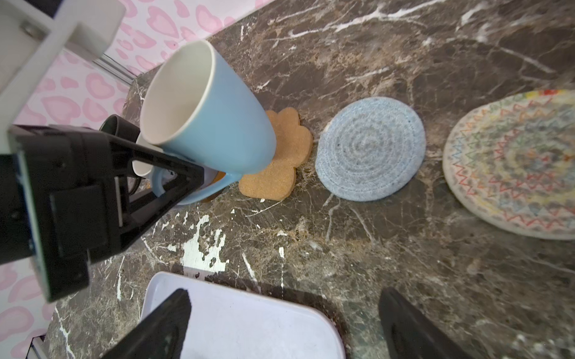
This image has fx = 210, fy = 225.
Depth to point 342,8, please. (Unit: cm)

29.4 cm

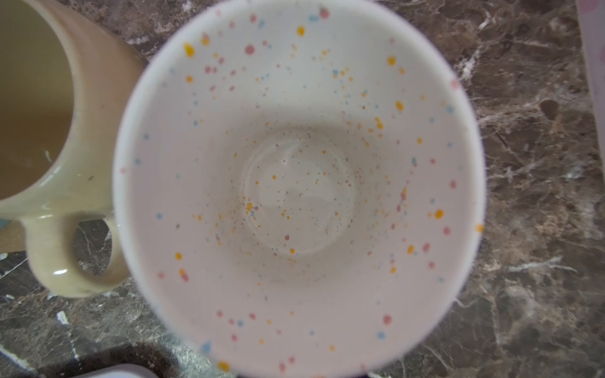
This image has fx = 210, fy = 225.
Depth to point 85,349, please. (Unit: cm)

17.6 cm

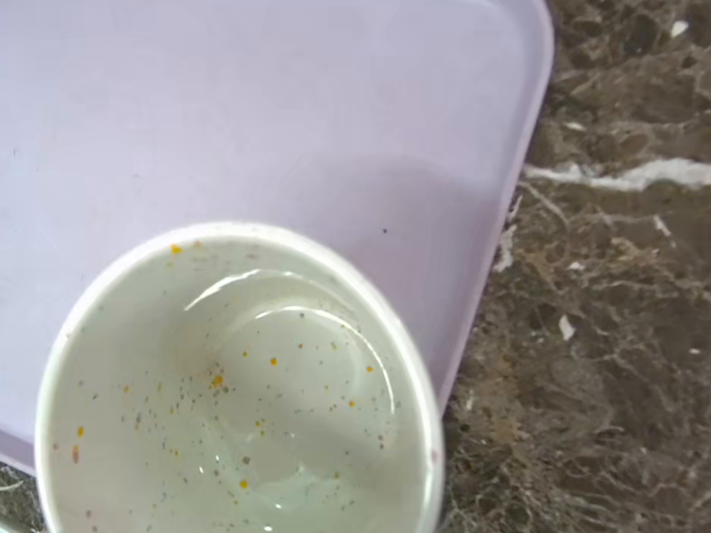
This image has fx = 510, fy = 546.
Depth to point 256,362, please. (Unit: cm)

18.7 cm

